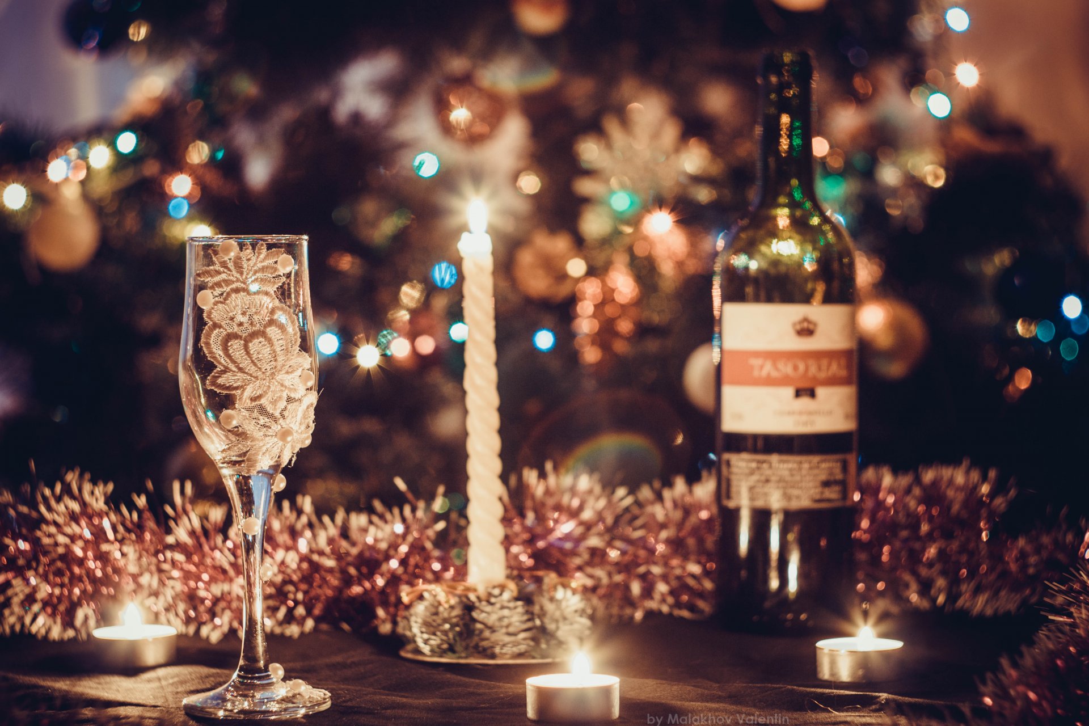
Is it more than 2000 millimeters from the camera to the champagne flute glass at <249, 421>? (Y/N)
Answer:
N.
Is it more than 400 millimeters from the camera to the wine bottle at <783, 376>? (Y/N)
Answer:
Y.
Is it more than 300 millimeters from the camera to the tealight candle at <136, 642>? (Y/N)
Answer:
Y.
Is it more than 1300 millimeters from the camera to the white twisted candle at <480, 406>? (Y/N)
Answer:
N.
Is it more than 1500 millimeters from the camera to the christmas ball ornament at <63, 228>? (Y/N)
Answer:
N.
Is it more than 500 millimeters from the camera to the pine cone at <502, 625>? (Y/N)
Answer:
Y.
